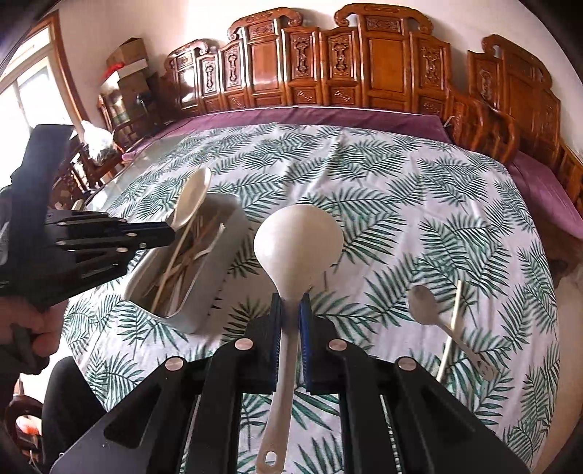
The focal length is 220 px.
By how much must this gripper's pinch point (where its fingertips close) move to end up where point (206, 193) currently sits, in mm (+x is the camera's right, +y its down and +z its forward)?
(-82, -87, 72)

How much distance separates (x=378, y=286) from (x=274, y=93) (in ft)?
4.311

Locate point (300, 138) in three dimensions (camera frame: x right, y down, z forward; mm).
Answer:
(26, -279, 534)

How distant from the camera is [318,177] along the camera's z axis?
1.338 ft

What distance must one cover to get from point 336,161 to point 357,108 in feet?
2.540

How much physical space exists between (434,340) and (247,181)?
0.423 m

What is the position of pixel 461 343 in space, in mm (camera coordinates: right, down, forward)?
(199, 112, 185)

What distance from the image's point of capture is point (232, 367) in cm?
6.7

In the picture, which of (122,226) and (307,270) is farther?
(122,226)

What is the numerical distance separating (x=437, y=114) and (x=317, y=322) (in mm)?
1252

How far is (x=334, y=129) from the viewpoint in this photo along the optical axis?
54.4 centimetres

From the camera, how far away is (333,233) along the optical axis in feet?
0.415

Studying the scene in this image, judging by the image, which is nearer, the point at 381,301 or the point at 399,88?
the point at 381,301

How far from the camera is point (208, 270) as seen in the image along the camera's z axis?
0.262 m

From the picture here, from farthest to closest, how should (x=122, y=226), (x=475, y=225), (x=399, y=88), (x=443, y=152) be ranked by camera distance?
(x=399, y=88), (x=443, y=152), (x=475, y=225), (x=122, y=226)

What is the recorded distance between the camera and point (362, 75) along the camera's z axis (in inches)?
34.22

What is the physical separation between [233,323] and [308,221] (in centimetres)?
18.3

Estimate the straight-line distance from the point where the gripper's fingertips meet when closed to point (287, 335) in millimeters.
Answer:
21

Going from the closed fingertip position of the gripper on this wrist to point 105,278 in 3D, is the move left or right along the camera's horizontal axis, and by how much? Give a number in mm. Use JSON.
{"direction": "left", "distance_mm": 117}

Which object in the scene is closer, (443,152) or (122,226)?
(122,226)

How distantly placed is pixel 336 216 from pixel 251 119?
3.235 feet

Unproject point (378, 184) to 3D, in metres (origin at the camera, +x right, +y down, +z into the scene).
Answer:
(0.162, -0.113, 0.378)

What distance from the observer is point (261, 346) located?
0.083 meters

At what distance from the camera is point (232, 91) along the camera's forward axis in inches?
47.44

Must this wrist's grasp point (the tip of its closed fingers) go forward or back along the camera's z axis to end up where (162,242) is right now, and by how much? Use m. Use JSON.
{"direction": "forward", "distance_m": 0.048}

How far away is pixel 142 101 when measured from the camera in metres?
1.185

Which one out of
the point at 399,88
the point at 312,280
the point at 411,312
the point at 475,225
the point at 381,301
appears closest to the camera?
the point at 312,280
